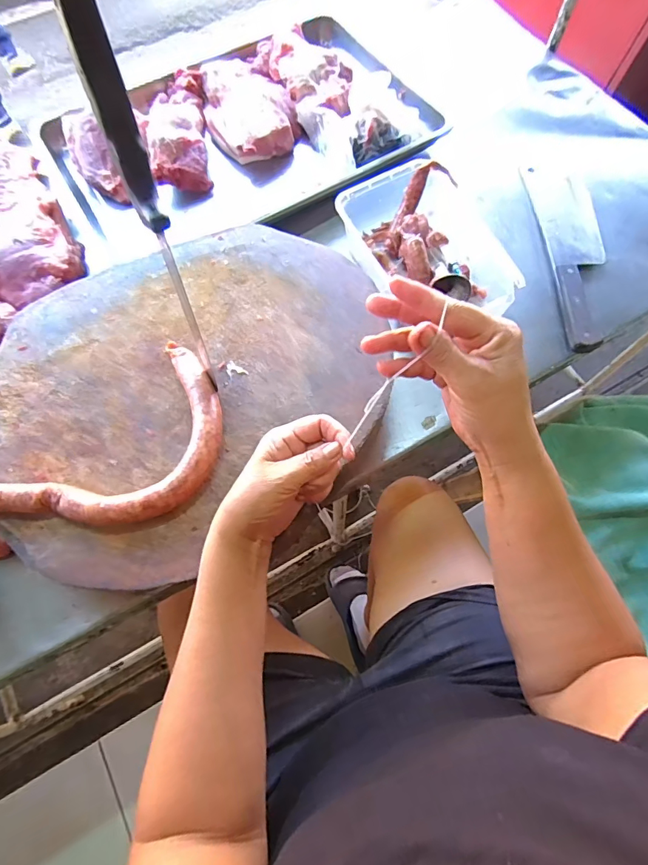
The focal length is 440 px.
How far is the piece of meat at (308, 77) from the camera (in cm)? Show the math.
Opposite edges: (274, 34), (340, 118)
Real span ≈ 18.4 cm
Span in the image = sqrt((340 - 274)^2 + (118 - 34)^2) = 107 px
Depth = focal length * real span / span in the image = 440 * 18.4 / 107 = 75.7 cm
